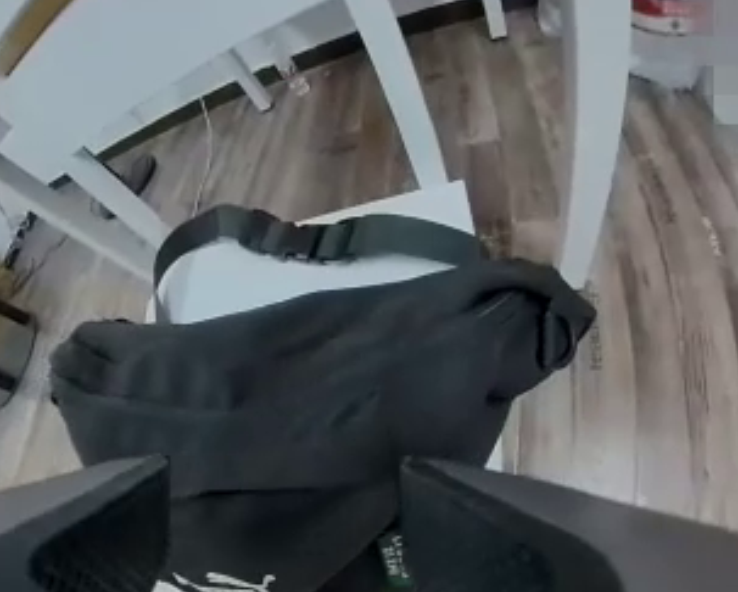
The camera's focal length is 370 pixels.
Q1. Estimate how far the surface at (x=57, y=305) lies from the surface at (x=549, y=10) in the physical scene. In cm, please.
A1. approx. 252 centimeters

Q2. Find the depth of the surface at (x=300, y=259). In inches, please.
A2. approx. 14 inches

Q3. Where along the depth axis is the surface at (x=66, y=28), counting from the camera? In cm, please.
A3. approx. 19 centimeters

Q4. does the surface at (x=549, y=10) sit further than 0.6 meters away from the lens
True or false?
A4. true

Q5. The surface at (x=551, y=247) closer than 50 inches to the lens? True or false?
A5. true

